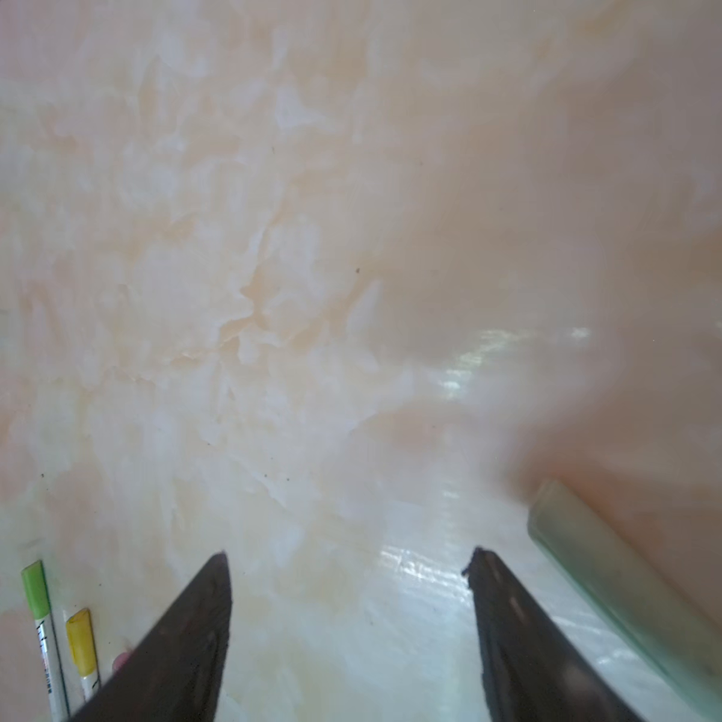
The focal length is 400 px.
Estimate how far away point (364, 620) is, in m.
0.144
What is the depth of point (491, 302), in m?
0.105
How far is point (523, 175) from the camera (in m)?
0.097
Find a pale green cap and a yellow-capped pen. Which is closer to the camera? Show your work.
Pale green cap: pixel (33, 573), depth ≈ 32.5 cm
Yellow-capped pen: pixel (77, 627), depth ≈ 28.2 cm
Compare the depths: 28.2 < 32.5
Answer: yellow-capped pen
